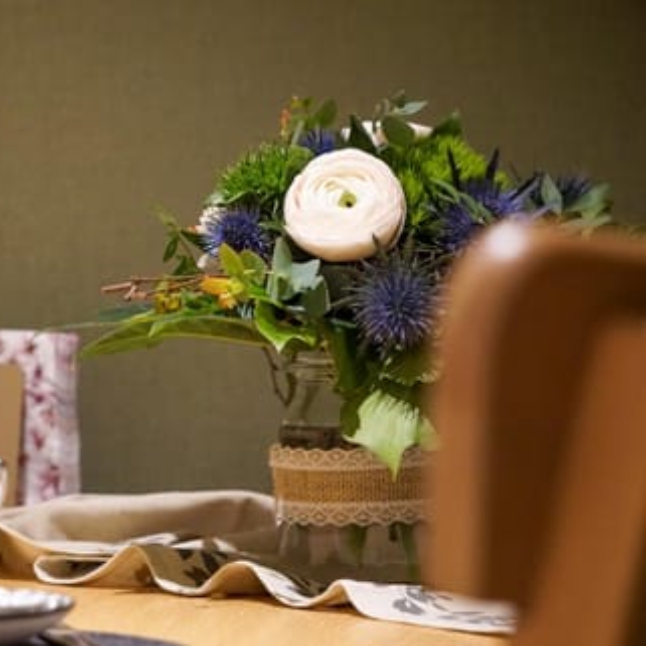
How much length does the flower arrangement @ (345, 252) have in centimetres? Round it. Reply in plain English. My estimate is 33 cm.
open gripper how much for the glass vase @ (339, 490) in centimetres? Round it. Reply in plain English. 10 cm, roughly.
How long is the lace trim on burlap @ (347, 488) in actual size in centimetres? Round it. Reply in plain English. It comes to about 9 cm.
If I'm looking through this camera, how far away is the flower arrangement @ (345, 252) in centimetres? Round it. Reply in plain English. About 157 cm.
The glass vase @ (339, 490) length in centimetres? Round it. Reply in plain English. close to 15 cm
